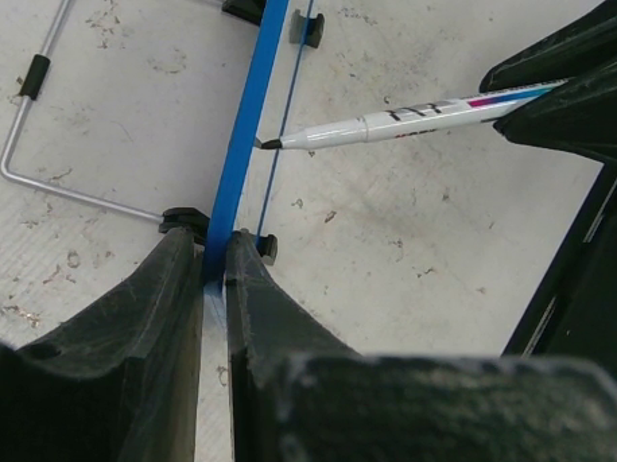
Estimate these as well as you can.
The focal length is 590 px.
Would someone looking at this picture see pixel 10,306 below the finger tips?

Yes.

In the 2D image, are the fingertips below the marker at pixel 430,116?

Yes.

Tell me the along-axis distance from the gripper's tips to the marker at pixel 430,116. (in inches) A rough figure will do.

2 in.

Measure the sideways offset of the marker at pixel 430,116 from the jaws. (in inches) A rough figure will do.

Right 3 in.

